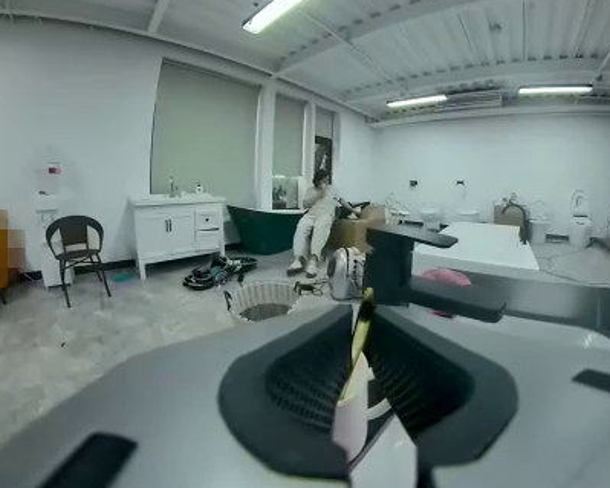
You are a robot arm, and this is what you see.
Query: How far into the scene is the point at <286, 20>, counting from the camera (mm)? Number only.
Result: 1938
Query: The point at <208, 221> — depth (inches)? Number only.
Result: 104.9
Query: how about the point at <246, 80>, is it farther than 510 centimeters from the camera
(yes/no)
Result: No.
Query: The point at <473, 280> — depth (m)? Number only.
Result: 0.465
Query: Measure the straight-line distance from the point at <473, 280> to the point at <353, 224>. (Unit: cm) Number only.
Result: 260.0
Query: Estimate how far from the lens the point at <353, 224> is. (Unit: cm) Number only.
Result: 302.7
